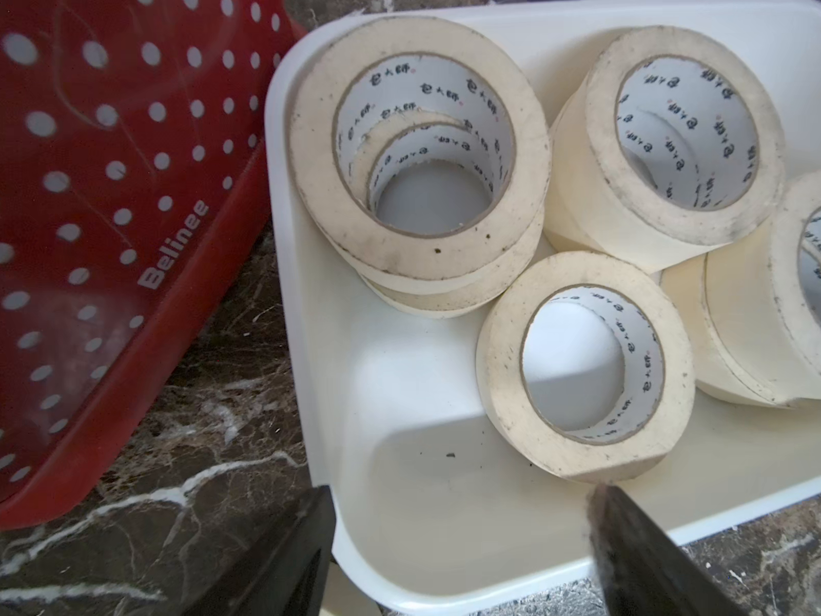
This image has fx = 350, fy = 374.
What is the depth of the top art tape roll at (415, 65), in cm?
15.0
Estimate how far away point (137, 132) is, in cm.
11.9
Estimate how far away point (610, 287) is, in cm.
19.5
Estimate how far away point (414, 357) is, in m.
0.21
